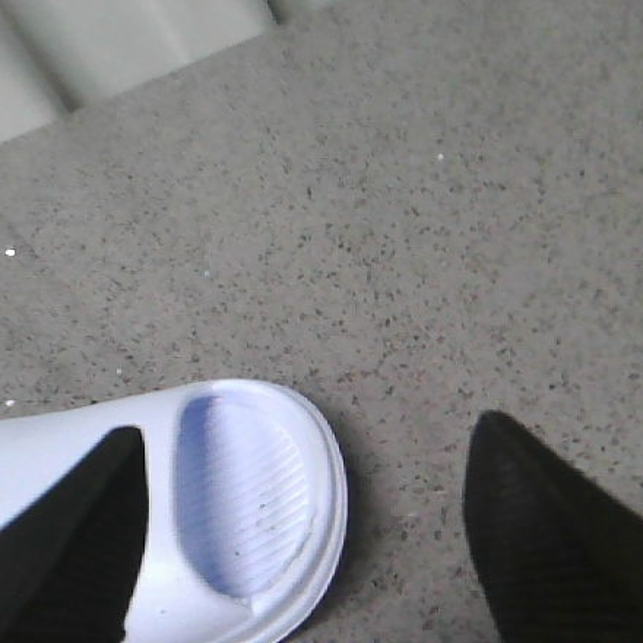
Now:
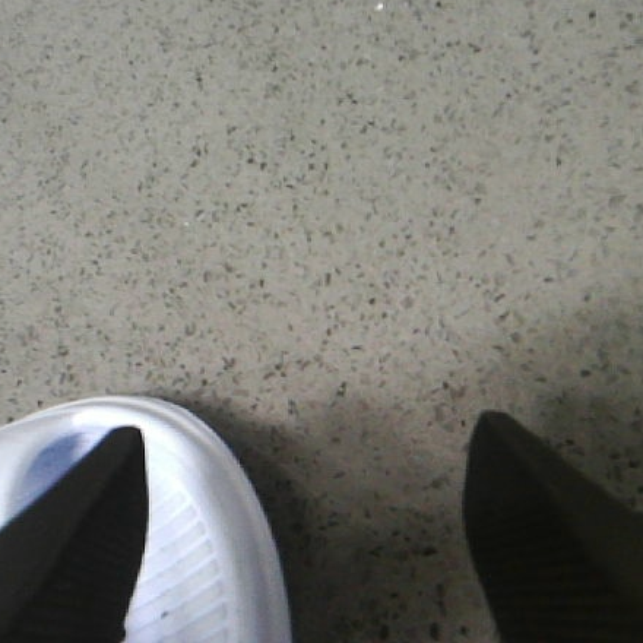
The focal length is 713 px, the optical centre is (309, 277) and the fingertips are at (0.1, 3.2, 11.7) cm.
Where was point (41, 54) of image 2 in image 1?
[196, 167]
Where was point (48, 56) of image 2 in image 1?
[201, 169]
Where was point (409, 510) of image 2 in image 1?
[428, 464]
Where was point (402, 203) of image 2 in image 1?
[442, 279]
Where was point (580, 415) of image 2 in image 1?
[545, 411]
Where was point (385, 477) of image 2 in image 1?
[414, 443]
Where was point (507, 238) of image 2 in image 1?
[511, 304]
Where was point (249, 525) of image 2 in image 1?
[332, 464]
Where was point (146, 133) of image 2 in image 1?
[268, 224]
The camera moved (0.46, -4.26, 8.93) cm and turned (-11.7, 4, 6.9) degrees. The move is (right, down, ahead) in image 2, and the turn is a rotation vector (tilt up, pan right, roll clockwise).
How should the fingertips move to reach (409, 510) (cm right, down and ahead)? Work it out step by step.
In image 1: (428, 464)
Lens distortion: small
With the camera's turn undone = (428, 464) rotated by (11.7, -4, -6.9) degrees = (387, 302)
Shift in y = 302 - 510 = -208 px
Pixels from centre = 302 - 277 = 25 px
Depth = (focal length · move down - pixels from centre · move ahead) / shift = (713 · (-4.26) - 25 · 8.93) / (-208) = (-3037.38 - 223.25) / (-208) = -3260.63 / (-208) = 15.7 cm
Right of the camera = (x - centre x) · depth / focal length = (409 - 309) · 15.7 / 713 = 2.2 cm
Down from the camera = (y - centre y) · depth / focal length = (510 - 277) · 15.7 / 713 = 5.1 cm
Offset = (right, down, depth) - fingertips = (2.2, 5.1, 15.7) - (0.1, 3.2, 11.7) = (2.1, 1.9, 4.0) cm
Between the fingers? no
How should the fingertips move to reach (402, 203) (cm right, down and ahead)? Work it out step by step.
In image 1: (442, 279)
Lens distortion: small
With the camera's turn undone = (442, 279) rotated by (11.7, -4, -6.9) degrees = (384, 119)
Shift in y = 119 - 203 = -84 px
Pixels from centre = 119 - 277 = -158 px
Depth = (focal length · move down - pixels from centre · move ahead) / shift = (713 · (-4.26) - (-158) · 8.93) / (-84) = (-3037.38 - (-1410.94)) / (-84) = -1626.44 / (-84) = 19.4 cm
Right of the camera = (x - centre x) · depth / focal length = (402 - 309) · 19.4 / 713 = 2.5 cm
Down from the camera = (y - centre y) · depth / focal length = (203 - 277) · 19.4 / 713 = -2.0 cm
Offset = (right, down, depth) - fingertips = (2.5, -2.0, 19.4) - (0.1, 3.2, 11.7) = (2.4, -5.2, 7.7) cm
Between the fingers? no
